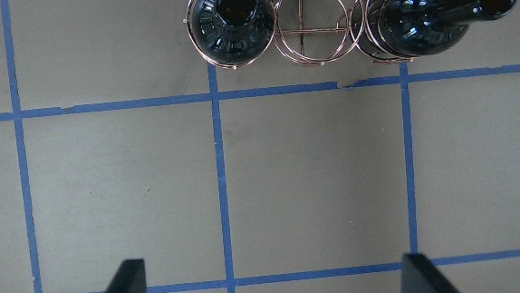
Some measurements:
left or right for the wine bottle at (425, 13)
right

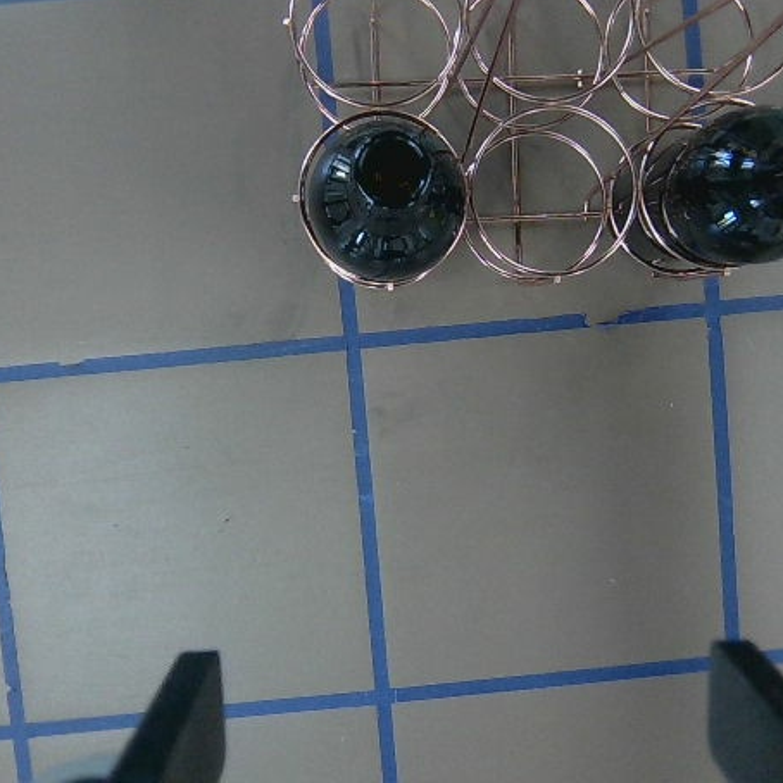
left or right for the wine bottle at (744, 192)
right

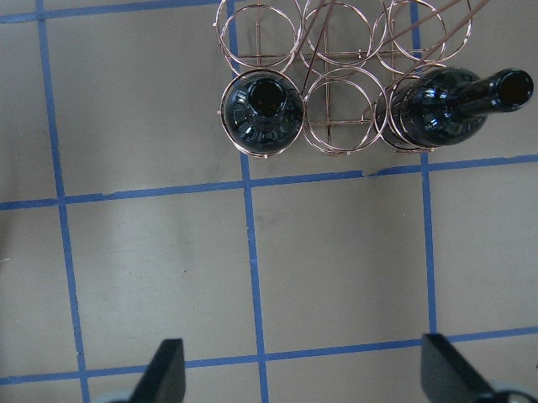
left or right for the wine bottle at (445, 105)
right

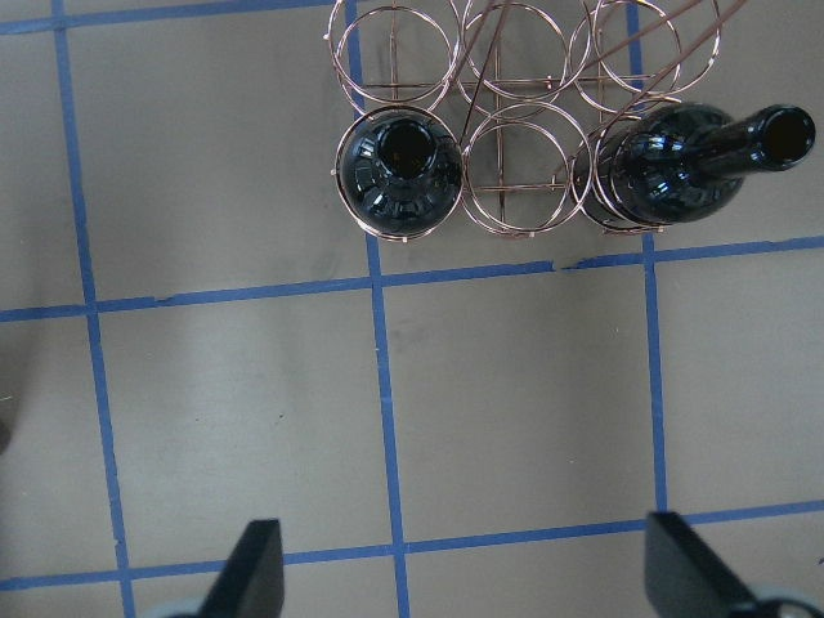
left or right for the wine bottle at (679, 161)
right

